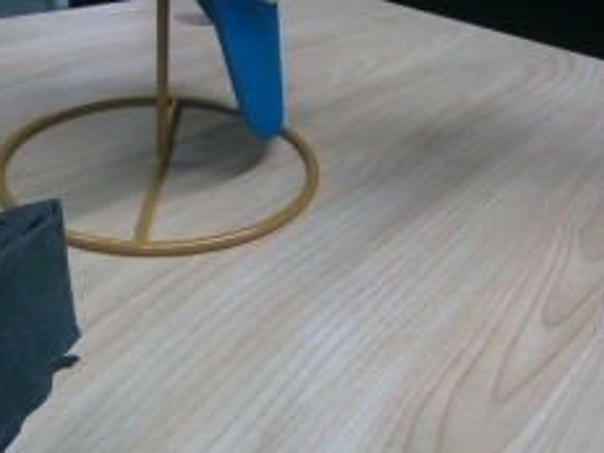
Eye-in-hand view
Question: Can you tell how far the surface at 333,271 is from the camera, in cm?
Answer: approx. 23 cm

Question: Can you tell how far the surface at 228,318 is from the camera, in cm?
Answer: approx. 20 cm

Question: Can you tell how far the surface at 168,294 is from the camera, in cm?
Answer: approx. 21 cm

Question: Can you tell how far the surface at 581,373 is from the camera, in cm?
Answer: approx. 20 cm

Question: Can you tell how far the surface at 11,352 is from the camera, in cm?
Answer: approx. 8 cm

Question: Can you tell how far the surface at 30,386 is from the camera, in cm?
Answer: approx. 8 cm

